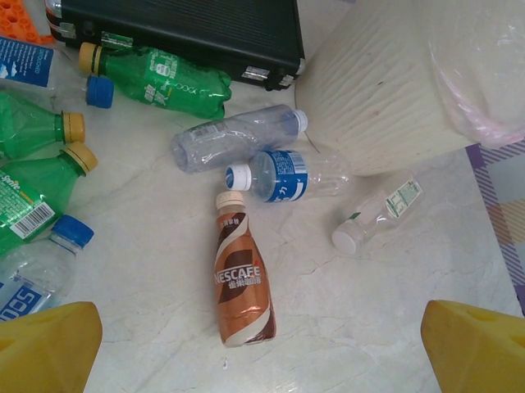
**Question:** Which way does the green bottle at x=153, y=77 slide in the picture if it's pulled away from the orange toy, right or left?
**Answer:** right

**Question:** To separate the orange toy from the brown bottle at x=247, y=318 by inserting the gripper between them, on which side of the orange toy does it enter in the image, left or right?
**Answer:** right

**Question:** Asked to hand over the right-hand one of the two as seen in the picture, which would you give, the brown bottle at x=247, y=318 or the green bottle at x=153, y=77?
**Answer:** the brown bottle

